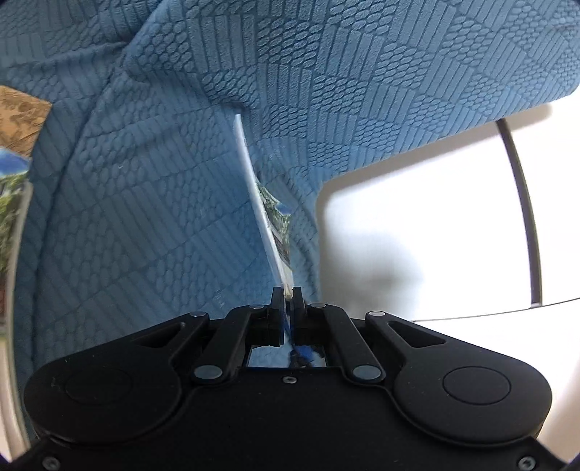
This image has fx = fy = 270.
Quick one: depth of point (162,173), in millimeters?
About 206 millimeters
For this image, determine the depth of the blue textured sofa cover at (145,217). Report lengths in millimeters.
About 188 millimeters
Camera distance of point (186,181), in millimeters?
About 225 millimeters
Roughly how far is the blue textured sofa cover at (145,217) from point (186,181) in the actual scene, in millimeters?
About 54 millimeters
